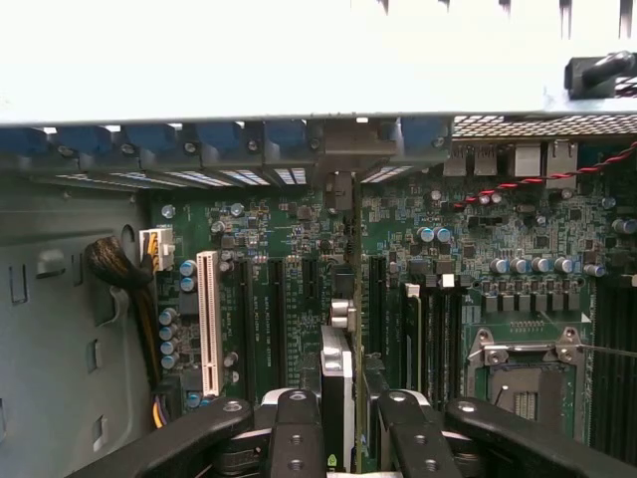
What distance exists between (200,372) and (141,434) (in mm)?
47

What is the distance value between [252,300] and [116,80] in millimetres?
170

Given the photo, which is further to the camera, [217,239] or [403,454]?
[217,239]

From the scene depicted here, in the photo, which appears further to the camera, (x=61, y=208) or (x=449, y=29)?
(x=449, y=29)

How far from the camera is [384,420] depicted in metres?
0.097

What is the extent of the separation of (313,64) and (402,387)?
212 mm

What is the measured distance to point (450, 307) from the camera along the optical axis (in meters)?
0.241

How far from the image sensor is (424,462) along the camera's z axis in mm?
75

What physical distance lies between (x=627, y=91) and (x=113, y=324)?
0.740 feet

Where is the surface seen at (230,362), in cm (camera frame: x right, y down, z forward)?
(-5.2, 7.1, 23.2)

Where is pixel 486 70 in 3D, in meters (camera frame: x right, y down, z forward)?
(0.038, -0.039, 0.087)

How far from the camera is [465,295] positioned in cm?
23.0

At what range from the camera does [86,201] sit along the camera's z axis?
0.180m

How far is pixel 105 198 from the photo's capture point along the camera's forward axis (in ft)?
0.647

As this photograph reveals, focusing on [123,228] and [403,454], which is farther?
[123,228]

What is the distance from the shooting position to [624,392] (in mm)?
250

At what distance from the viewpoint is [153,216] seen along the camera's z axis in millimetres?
237

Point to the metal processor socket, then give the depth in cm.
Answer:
[523,382], 24.7 cm

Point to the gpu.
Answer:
[339, 374]
